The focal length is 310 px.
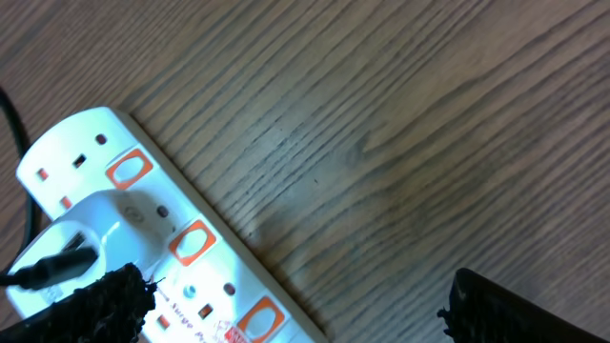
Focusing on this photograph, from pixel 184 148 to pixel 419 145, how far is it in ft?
0.465

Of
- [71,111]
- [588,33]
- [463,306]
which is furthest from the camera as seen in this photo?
[71,111]

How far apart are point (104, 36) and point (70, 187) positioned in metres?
0.103

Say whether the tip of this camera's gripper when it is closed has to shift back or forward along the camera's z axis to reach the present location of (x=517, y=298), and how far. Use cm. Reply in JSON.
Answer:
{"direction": "back", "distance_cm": 2.3}

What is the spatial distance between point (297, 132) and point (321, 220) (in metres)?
0.053

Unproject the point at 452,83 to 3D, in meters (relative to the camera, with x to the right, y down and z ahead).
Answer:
(0.084, -0.049, 0.173)

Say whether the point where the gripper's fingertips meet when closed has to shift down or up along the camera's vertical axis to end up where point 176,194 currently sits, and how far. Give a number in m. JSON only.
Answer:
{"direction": "up", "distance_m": 0.021}

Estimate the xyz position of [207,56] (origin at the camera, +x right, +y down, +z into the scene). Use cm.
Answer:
(-6.0, -7.1, 19.4)

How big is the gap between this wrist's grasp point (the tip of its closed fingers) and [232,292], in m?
0.086

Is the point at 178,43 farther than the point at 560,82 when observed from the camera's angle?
Yes

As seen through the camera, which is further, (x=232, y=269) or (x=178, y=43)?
(x=178, y=43)

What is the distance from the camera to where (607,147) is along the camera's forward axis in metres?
0.160

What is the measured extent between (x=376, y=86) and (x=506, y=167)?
0.275 ft

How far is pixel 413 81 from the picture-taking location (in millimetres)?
176

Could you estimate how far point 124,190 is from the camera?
0.160 meters

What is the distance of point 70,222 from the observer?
5.52 inches

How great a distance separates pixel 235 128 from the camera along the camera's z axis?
0.622ft

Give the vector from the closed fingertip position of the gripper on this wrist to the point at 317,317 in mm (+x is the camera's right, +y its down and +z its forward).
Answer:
(9, 51, 84)

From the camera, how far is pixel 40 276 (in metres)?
0.119

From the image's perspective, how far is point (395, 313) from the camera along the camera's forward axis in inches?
6.78

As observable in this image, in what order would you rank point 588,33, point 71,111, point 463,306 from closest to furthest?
point 463,306 < point 588,33 < point 71,111

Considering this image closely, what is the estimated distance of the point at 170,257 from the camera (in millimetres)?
164

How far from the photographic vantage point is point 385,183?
0.176m

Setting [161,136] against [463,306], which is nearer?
[463,306]

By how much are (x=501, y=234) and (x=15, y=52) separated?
0.332 meters

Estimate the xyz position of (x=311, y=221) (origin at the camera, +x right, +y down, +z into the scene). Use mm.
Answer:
(5, 30, 181)
